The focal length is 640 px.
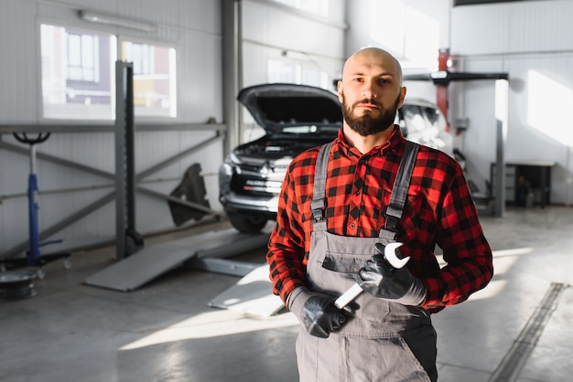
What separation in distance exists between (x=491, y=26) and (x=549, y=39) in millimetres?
1177

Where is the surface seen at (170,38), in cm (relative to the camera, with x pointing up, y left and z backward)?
(227, 172, -952)

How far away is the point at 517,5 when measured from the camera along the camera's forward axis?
42.7ft

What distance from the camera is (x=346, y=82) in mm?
1794

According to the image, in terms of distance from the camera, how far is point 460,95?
44.5ft

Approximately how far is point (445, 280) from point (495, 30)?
12653 millimetres

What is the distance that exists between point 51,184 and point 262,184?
2.66m

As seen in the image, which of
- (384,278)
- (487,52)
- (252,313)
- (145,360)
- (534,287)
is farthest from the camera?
(487,52)

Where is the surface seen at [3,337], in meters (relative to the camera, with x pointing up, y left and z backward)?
(-1.08, 2.09, -4.71)

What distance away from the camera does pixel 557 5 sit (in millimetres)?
12617

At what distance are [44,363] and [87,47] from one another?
5116mm

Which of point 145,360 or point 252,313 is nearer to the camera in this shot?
point 145,360

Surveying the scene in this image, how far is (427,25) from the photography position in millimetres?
13938

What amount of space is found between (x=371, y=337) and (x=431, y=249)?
31 centimetres

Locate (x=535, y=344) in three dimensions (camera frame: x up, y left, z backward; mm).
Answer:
(-1098, -1786, -4582)

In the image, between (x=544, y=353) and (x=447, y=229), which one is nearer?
(x=447, y=229)

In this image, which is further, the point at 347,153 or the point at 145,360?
the point at 145,360

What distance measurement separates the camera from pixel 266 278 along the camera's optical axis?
5.99 metres

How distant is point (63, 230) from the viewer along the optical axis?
792cm

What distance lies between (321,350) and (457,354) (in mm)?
2882

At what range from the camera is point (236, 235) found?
8633mm

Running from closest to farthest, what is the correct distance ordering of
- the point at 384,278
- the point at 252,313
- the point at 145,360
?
the point at 384,278, the point at 145,360, the point at 252,313

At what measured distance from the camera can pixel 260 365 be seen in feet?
13.7
